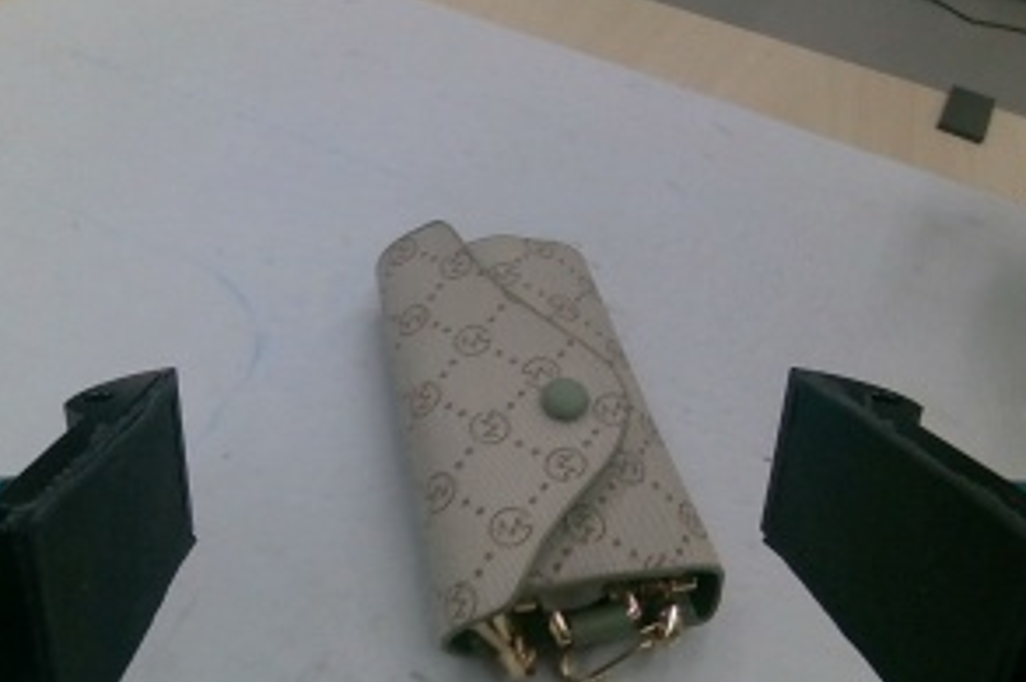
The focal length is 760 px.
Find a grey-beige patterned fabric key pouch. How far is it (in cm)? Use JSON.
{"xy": [576, 571], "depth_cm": 14.8}
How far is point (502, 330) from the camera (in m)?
0.178
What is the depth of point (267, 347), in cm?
20.9
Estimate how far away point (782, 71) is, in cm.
34.1
